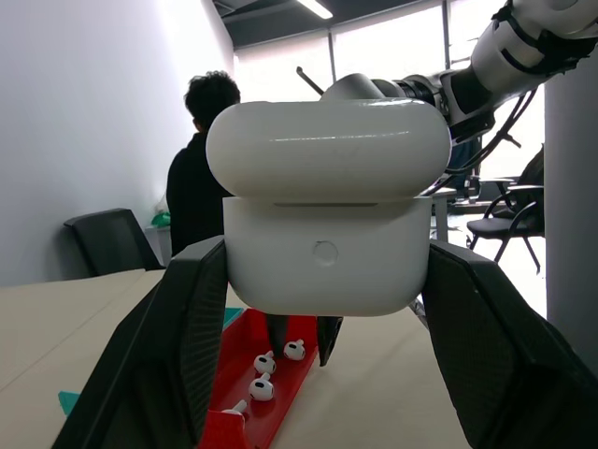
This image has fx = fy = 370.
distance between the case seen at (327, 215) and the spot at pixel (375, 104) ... 1.0 inches
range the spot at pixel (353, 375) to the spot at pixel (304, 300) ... 9.9 inches
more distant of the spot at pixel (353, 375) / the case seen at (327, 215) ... the spot at pixel (353, 375)
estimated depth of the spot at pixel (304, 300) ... 3.5 inches
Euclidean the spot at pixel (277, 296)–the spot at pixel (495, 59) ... 12.0 inches
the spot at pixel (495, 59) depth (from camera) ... 11.6 inches
